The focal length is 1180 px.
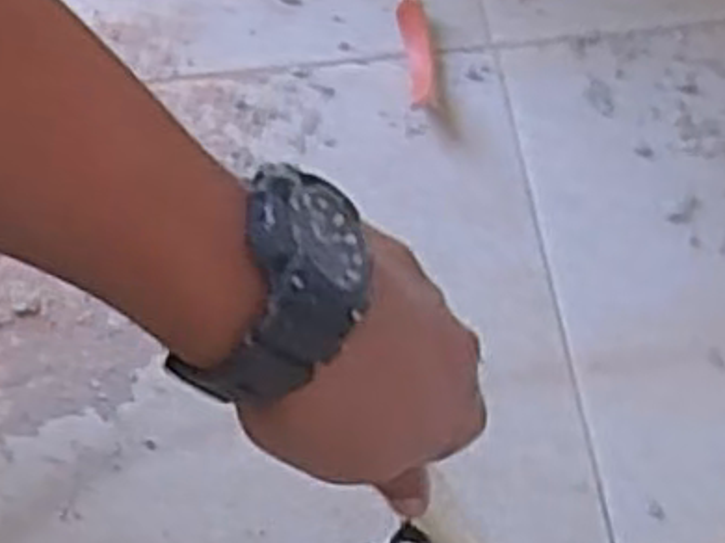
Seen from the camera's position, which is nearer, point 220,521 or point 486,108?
point 220,521

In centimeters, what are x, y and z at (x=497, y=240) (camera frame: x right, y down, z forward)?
(7.3, -1.7, 64.8)

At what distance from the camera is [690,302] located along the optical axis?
64.5 cm

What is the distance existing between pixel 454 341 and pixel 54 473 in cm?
26.1

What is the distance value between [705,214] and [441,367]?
1.060 feet

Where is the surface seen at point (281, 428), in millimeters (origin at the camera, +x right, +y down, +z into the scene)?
(-26, 51, 382)

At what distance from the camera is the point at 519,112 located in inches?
26.97

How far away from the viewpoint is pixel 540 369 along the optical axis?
2.035 ft

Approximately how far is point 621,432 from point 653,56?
0.233 metres

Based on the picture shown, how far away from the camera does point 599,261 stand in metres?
0.649

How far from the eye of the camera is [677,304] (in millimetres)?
643

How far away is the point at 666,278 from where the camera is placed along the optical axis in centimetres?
65.0

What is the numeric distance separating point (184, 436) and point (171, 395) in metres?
0.023

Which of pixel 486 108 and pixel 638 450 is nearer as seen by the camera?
pixel 638 450

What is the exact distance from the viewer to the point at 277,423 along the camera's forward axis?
1.242 feet

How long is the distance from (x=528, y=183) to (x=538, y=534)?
194mm

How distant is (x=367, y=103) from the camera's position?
67.4cm

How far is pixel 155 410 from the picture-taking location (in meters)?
0.596

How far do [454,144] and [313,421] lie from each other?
324mm

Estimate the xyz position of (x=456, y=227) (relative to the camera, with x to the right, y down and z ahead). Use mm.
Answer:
(51, -24, 647)

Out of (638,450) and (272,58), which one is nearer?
(638,450)
